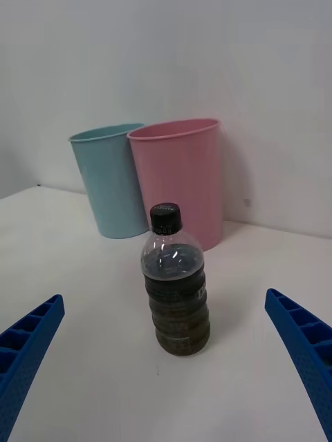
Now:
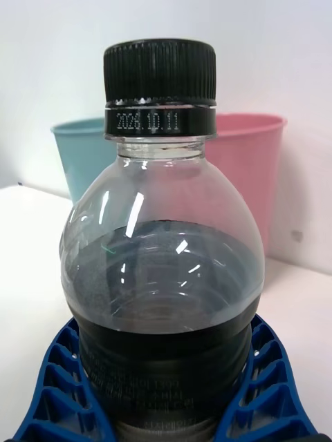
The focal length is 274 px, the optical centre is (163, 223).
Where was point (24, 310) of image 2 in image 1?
[58, 264]
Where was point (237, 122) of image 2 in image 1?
[195, 125]
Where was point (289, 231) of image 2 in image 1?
[241, 199]
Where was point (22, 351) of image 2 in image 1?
[61, 285]
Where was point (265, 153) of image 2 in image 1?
[203, 145]
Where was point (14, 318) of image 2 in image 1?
[52, 269]
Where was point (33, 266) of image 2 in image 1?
[60, 240]
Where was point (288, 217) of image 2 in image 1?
[239, 189]
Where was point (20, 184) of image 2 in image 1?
[39, 185]
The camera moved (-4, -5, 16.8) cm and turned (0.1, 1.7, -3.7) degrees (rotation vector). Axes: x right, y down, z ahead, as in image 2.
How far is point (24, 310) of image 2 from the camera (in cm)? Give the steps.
In image 1: (58, 264)
Lens distortion: small
Corrected for the turn = (58, 264) rotated by (-0.1, -1.7, 3.7) degrees = (46, 258)
Disparity in y = 258 − 310 = -52 px
Pixels from centre = 258 − 223 = 35 px
Depth = (focal length × move down − pixels from centre × move ahead) ÷ disparity = (274 × (-5) − 35 × 16.8) ÷ (-52) = (-1370 − 588) ÷ (-52) = -1958 ÷ (-52) = 37.7 cm
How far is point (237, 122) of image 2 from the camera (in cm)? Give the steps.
In image 1: (195, 125)
Lens distortion: small
Corrected for the turn = (195, 125) rotated by (-0.1, -1.7, 3.7) degrees = (193, 128)
Disparity in x = 193 − 237 = -44 px
Pixels from centre = 193 − 163 = 30 px
Depth = (focal length × move right − pixels from centre × move ahead) ÷ disparity = (274 × (-4) − 30 × 16.8) ÷ (-44) = (-1096 − 504) ÷ (-44) = -1600 ÷ (-44) = 36.4 cm
